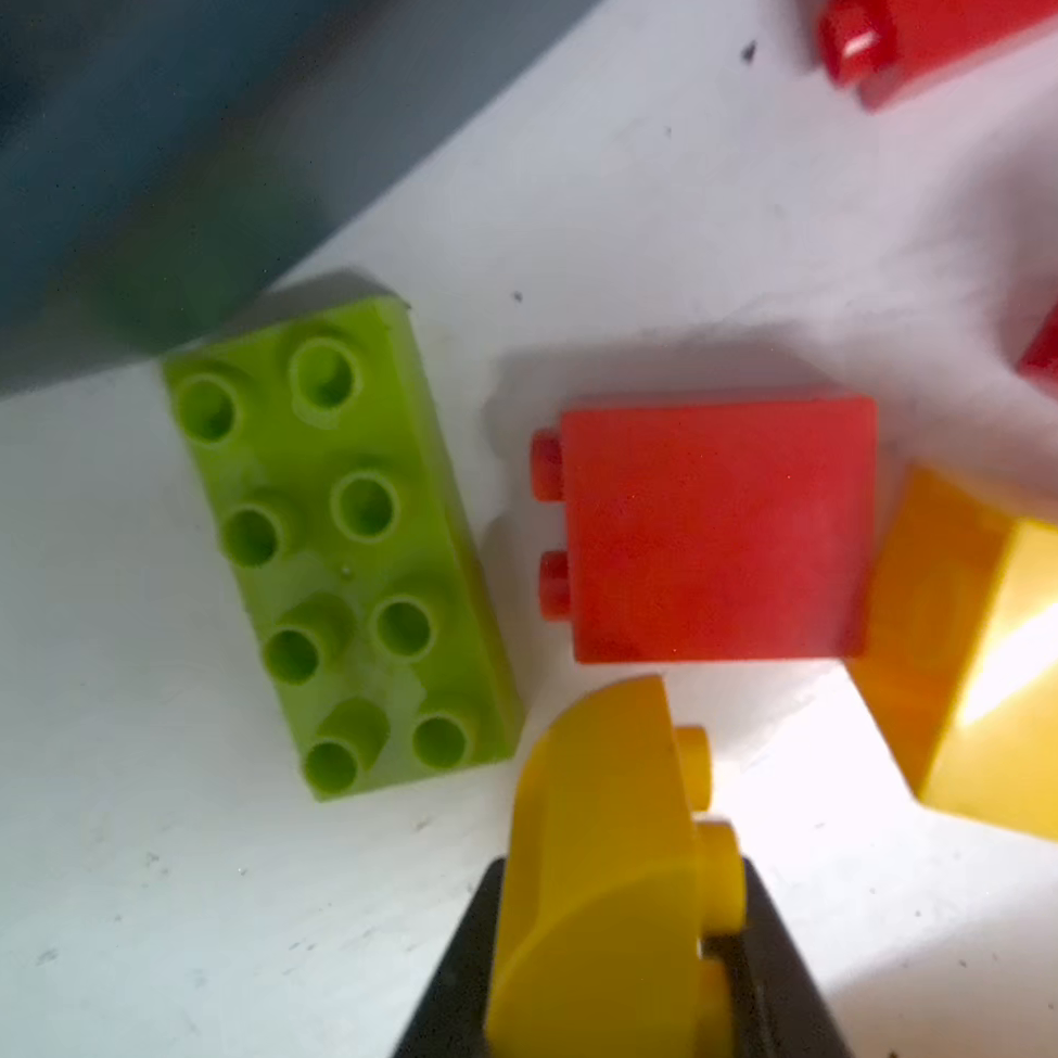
(1) Before I go further, how long is the lime green brick located at (306, 402)? Use a full sentence.
Solution: The actual length of the lime green brick located at (306, 402) is close to 2.4in.
(2) With the gripper opened to 2in, will the lime green brick located at (306, 402) fit between the fingers?
Solution: yep
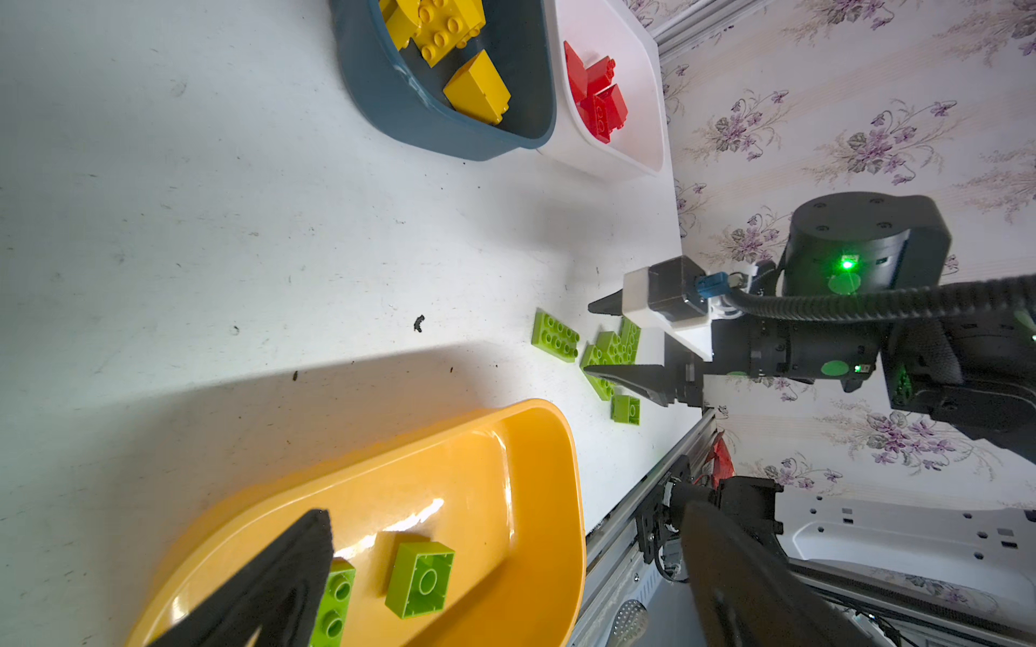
(3) With the gripper opened to 0.6in, will the square green lego located at (422, 567) fit between the fingers?
Solution: nope
